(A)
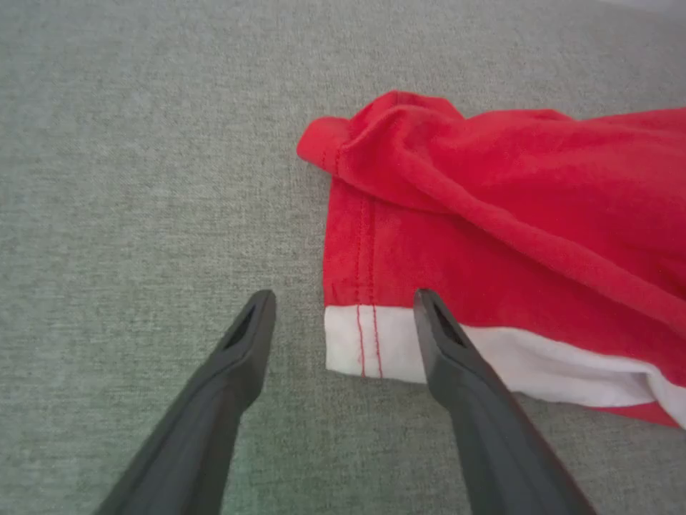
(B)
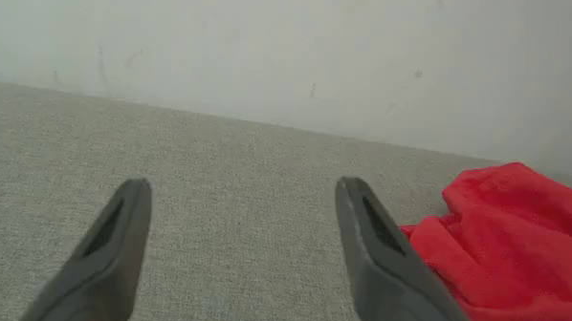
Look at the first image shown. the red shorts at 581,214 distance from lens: 129 mm.
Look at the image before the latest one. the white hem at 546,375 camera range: 122 mm.
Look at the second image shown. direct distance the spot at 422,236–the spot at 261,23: 352 mm.
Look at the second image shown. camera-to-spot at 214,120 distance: 446 mm.
